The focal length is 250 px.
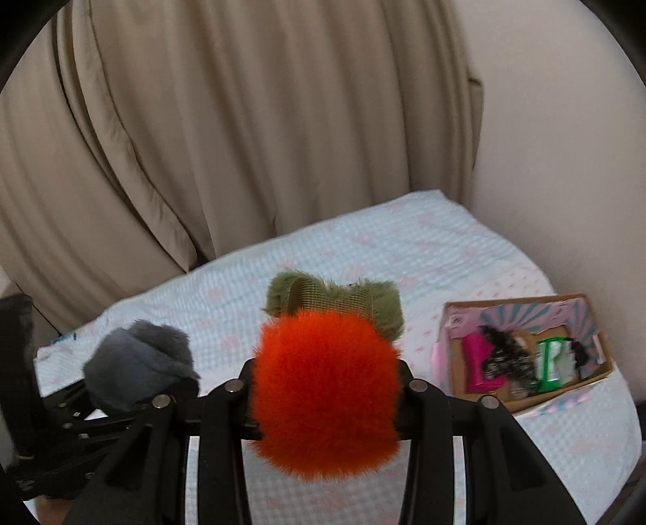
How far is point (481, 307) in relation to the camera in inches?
12.75

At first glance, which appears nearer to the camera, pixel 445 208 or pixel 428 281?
pixel 428 281

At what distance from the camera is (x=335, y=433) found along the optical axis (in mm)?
64

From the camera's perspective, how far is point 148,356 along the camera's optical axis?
12.2 centimetres

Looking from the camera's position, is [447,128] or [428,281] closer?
[428,281]

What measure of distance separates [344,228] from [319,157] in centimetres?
24.5

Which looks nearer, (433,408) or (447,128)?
(433,408)

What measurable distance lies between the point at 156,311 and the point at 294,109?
28.38 inches

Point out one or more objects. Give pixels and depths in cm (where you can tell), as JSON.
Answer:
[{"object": "green tuft", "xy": [334, 299]}, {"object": "cardboard box", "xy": [456, 319], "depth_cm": 34.3}, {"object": "orange plush", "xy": [326, 396]}, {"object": "wall", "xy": [565, 162]}]

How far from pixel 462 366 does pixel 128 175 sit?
36.57 inches

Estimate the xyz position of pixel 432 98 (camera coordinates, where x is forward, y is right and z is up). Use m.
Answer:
(0.591, 0.357, 0.574)

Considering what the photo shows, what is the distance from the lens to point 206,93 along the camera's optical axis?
471 mm

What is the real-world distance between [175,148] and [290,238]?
1.538ft

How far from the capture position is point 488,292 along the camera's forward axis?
442 millimetres

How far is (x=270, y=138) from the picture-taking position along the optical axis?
60.7 cm

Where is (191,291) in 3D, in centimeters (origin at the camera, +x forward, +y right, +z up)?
(62.8, -36.7, -4.5)

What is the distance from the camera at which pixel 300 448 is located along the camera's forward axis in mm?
63

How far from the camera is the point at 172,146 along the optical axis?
57.8 cm
